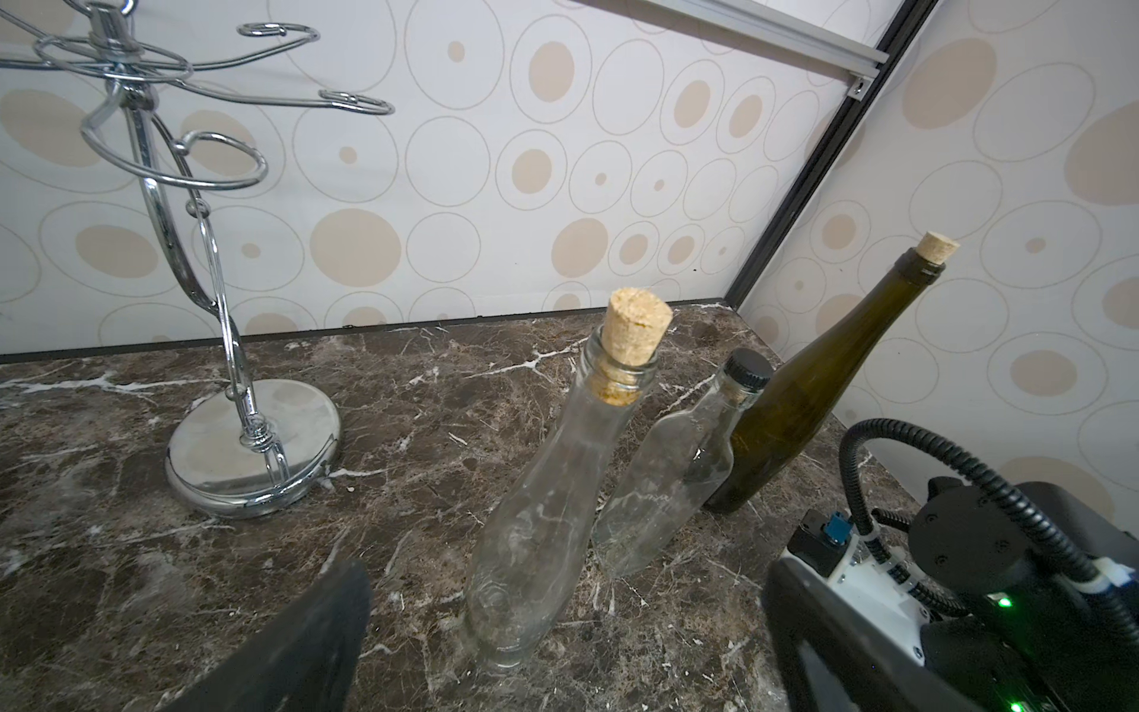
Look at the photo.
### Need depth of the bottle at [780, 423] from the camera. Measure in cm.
39.9 centimetres.

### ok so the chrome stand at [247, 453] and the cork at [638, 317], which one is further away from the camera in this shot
The chrome stand.

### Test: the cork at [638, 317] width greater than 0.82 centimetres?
Yes.

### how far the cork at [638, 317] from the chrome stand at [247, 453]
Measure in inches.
16.7 inches.

